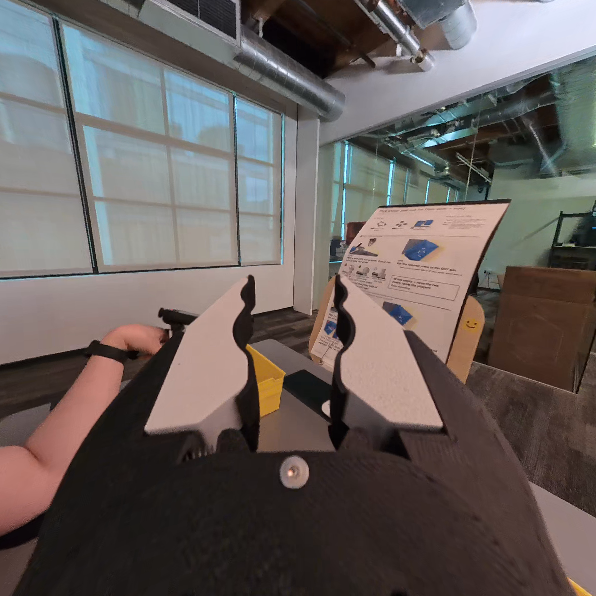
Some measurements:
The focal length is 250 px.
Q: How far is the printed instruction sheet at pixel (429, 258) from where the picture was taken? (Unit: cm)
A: 48.6 cm
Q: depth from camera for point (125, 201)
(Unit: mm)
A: 2496 mm
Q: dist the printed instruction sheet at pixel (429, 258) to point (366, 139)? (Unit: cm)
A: 474.3 cm
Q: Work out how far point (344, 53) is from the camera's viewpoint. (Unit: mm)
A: 2977 mm
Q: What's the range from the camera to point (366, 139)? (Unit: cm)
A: 430.8 cm
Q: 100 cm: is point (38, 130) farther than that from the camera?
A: yes
